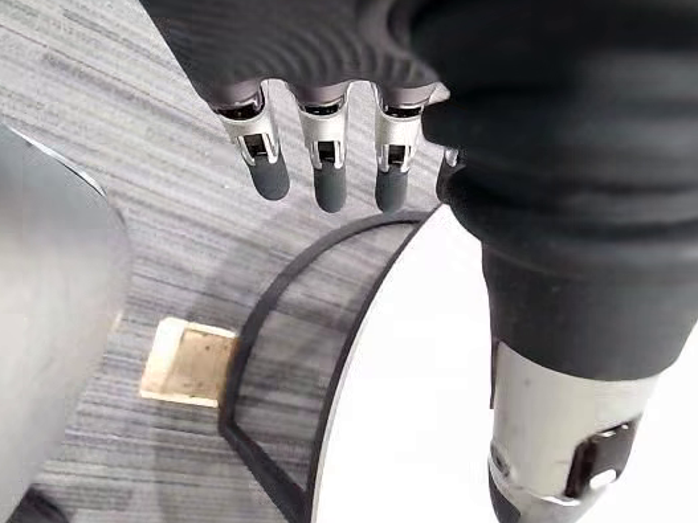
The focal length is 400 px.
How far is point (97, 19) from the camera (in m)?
0.59
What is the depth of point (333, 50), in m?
0.08
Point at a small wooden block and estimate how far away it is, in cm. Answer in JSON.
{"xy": [190, 358], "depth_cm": 62.2}
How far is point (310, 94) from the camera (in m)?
0.13
